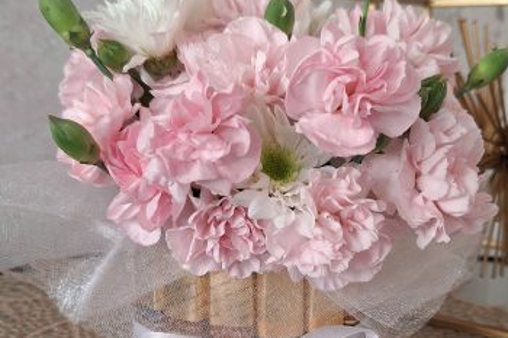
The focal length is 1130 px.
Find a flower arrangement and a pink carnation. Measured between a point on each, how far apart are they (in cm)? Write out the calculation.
Flower arrangement: pixel (270, 125), depth ≈ 50.4 cm
Pink carnation: pixel (350, 87), depth ≈ 48.4 cm
Difference in the image plane ≈ 3.8 cm
Depth difference = 50.4 - 48.4 = 2.0 cm
Total distance = √(difference in the image plane² + depth difference²) = √(3.8² + 2.0²) = 4.3 cm
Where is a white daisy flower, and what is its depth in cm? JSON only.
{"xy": [151, 18], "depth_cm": 50.9}
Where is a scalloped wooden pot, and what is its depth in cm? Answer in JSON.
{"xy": [247, 328], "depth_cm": 53.9}
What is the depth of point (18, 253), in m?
0.554
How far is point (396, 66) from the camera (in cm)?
48.4
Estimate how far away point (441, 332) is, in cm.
72.5
